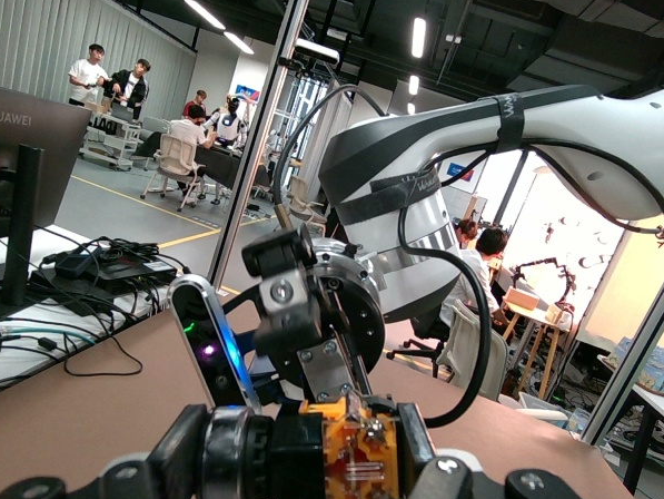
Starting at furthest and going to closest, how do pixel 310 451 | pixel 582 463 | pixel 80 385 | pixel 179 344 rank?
pixel 582 463, pixel 179 344, pixel 80 385, pixel 310 451

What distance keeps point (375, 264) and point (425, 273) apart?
49 millimetres

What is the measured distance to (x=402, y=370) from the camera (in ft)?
4.236

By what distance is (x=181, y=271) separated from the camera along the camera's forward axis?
1353mm

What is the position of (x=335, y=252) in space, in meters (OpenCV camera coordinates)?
(0.002, 0.002, 0.327)

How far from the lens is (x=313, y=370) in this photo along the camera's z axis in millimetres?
261

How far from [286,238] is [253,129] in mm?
1035

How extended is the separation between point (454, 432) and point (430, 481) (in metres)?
1.043

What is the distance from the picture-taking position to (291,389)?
27.2 centimetres

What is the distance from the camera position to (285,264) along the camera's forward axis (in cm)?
25.4

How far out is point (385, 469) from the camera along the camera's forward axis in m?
0.132

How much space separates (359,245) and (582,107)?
0.245 m

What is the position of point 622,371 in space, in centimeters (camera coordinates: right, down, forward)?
(79.4, 33.3, 116.6)

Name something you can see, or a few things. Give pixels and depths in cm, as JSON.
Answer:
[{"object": "switch", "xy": [358, 460], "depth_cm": 13.4}]

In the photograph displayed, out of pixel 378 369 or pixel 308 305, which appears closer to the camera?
pixel 308 305

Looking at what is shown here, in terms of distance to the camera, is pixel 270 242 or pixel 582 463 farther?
pixel 582 463

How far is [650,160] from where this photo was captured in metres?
0.400

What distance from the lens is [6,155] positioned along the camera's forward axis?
33.71 inches
